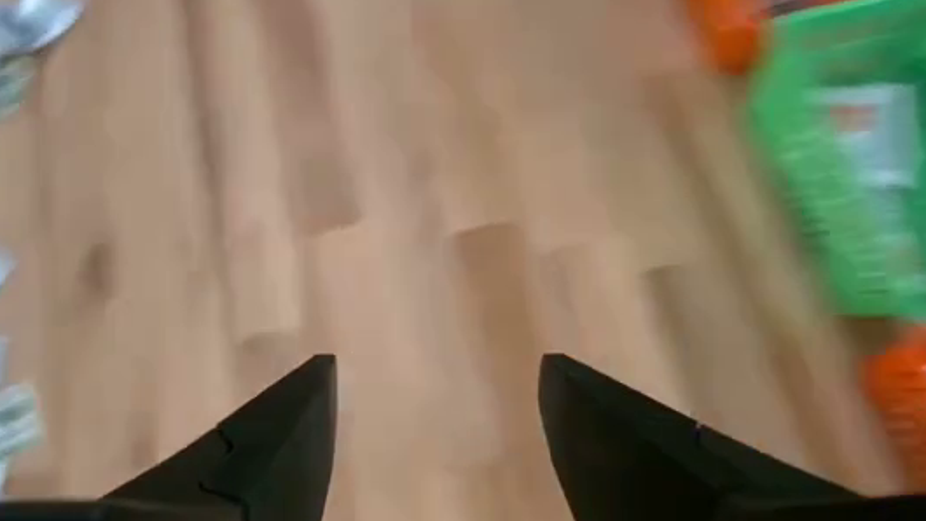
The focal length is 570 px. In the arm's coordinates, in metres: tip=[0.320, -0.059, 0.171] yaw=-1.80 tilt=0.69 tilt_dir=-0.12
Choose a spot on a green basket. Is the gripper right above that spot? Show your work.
Green basket: at (865, 41)
Going straight down, the gripper lands at: (448, 432)
Error right in the picture: about 0.219 m
Error up in the picture: about 0.189 m
Picture right, in the arm's axes = (cos(yaw), sin(yaw)) = (cos(-1.80), sin(-1.80)) = (-0.227, -0.974)
Picture up, in the arm's axes = (-sin(yaw), cos(yaw)) = (0.974, -0.227)
Move = error right * picture right + error up * picture up = 0.219 * (-0.227, -0.974) + 0.189 * (0.974, -0.227) = (0.134, -0.256) m
Goal = tip + move = (0.320, -0.059) + (0.134, -0.256) = (0.454, -0.315) m
Length of the move = sqrt(0.134^2 + (-0.256)^2) = 0.289 m
Lined up (within 0.02 m)? 0.289 >= 0.02, so no
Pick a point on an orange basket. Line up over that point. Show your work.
Orange basket: at (729, 14)
Going straight down, the gripper lands at: (448, 432)
Error right in the picture: about 0.153 m
Error up in the picture: about 0.207 m
Picture right, in the arm's axes = (cos(yaw), sin(yaw)) = (cos(-1.80), sin(-1.80)) = (-0.227, -0.974)
Picture up, in the arm's axes = (-sin(yaw), cos(yaw)) = (0.974, -0.227)
Move = error right * picture right + error up * picture up = 0.153 * (-0.227, -0.974) + 0.207 * (0.974, -0.227) = (0.167, -0.196) m
Goal = tip + move = (0.320, -0.059) + (0.167, -0.196) = (0.487, -0.255) m
Length of the move = sqrt(0.167^2 + (-0.196)^2) = 0.257 m
Lined up before moving (within 0.02 m)? 0.257 >= 0.02, so no
